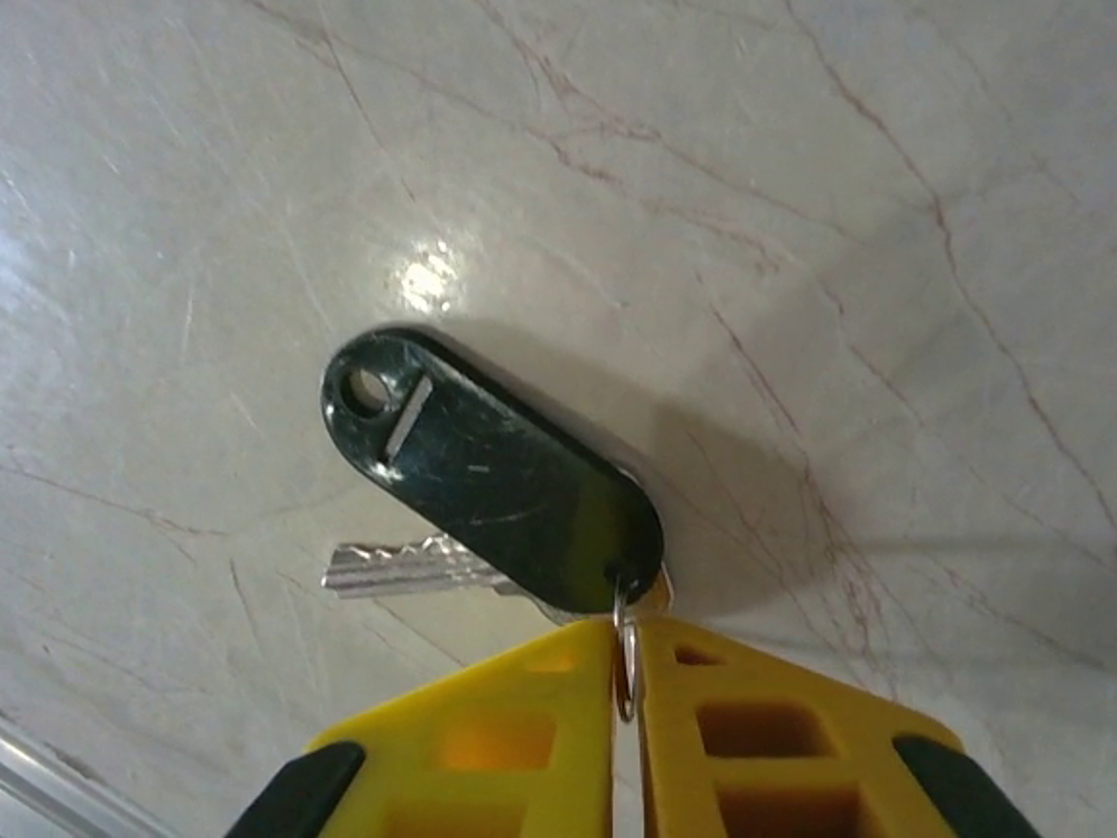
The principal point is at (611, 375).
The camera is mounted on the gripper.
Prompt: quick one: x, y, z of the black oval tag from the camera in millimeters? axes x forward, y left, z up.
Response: (94, 14, -12)

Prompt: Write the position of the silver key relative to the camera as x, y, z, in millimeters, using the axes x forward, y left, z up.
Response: (110, 30, -28)

